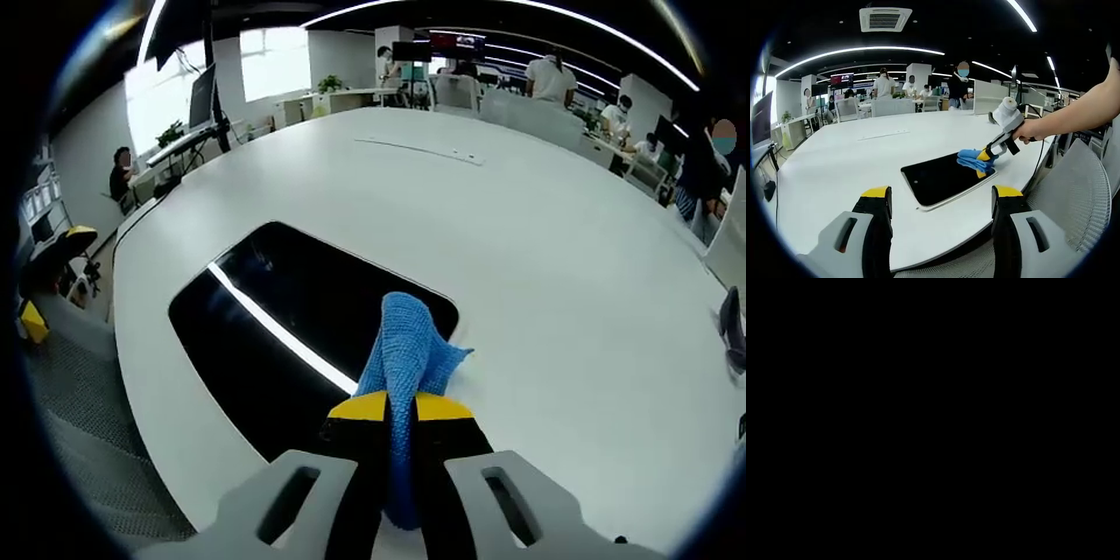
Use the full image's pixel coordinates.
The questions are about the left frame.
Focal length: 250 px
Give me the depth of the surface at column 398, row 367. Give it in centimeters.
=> 10.6 cm
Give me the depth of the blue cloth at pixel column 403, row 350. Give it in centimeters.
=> 11.3 cm
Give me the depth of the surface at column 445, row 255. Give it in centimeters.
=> 20.9 cm
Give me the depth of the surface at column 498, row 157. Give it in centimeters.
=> 42.5 cm
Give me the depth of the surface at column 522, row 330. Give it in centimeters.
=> 15.4 cm
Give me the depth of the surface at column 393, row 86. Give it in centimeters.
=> 317.8 cm
